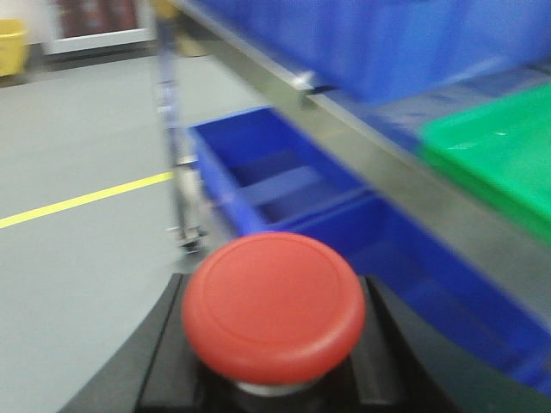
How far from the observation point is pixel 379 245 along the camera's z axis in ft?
3.318

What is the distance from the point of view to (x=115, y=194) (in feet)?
6.004

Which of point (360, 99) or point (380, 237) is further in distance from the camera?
point (380, 237)

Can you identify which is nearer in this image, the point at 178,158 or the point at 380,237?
the point at 380,237

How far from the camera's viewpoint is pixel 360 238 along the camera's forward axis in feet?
3.161

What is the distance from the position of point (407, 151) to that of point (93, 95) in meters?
2.582

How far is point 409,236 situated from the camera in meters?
0.952

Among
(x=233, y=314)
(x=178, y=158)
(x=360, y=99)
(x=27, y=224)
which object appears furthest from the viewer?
(x=27, y=224)

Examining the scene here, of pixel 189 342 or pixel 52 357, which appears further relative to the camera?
pixel 52 357

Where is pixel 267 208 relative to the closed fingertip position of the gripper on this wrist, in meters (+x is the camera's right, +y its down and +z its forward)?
(-0.019, 0.014, 1.009)

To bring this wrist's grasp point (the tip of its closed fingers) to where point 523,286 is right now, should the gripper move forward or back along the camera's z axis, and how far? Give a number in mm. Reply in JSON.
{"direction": "forward", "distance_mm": 191}

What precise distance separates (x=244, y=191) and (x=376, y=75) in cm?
73.8

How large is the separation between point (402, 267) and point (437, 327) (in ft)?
0.537

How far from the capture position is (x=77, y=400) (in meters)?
0.068

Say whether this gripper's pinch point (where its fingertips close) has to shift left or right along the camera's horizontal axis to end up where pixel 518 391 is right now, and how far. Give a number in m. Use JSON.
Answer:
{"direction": "right", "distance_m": 0.041}

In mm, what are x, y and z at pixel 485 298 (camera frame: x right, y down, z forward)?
(408, 207, 828)

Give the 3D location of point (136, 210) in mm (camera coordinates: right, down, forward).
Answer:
(-564, 74, 1743)

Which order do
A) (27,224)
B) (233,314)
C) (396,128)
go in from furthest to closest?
(27,224) > (396,128) > (233,314)

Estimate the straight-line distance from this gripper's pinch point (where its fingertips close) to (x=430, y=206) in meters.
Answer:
0.290

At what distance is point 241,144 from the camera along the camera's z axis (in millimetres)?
1251

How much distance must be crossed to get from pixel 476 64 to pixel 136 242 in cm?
134.5

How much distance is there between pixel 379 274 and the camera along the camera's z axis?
94.7 cm

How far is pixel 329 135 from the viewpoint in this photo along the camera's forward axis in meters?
0.491

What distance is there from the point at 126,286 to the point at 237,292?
144.7 cm

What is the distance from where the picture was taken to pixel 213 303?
0.090 m

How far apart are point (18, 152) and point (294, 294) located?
234.8 centimetres

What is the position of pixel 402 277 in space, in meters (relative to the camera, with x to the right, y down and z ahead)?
(0.283, 0.189, 0.942)
